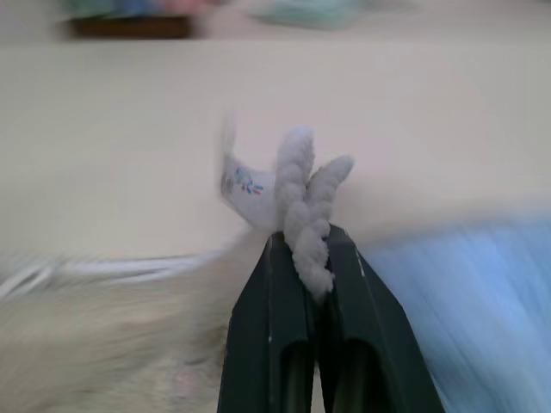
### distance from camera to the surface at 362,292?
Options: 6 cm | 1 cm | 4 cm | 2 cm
6 cm

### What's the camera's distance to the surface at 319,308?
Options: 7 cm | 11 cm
7 cm

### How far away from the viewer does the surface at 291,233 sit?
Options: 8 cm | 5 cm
8 cm

